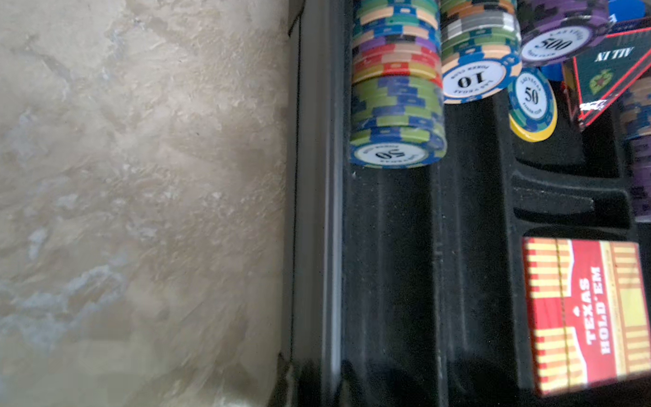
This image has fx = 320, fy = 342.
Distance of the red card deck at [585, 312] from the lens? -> 0.152 meters
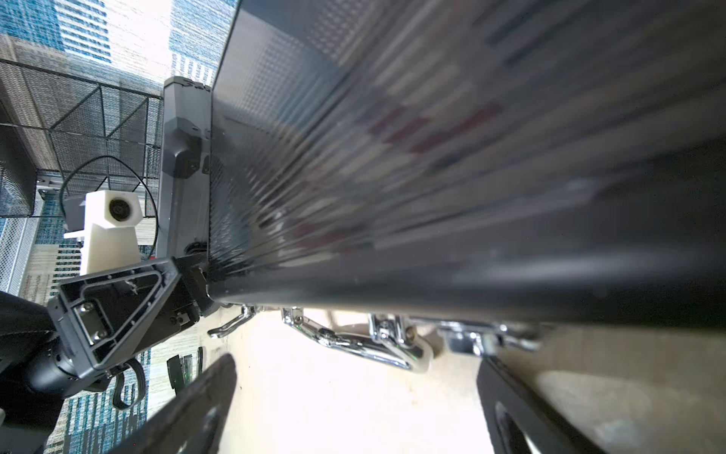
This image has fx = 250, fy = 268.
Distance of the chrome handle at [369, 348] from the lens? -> 0.143 meters
